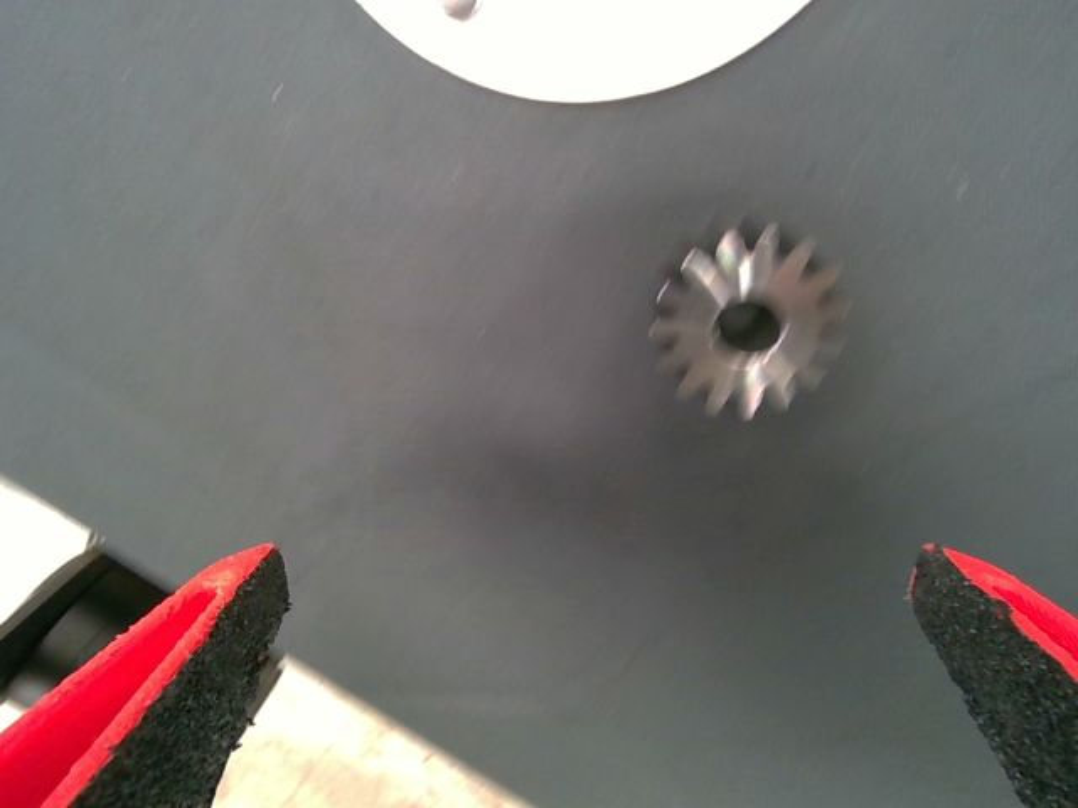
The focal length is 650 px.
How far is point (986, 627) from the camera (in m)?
0.08
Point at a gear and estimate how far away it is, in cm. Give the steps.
Pixel: (750, 318)
Edges: (705, 390), (798, 244)
Apparent size = √((798 - 705)² + (390 - 244)²) = 173 px
Real size ≈ 3.8 cm
Depth = focal length · real size / apparent size = 650 · 3.8 / 173 = 14.3 cm
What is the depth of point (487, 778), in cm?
25.8
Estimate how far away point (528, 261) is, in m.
0.17
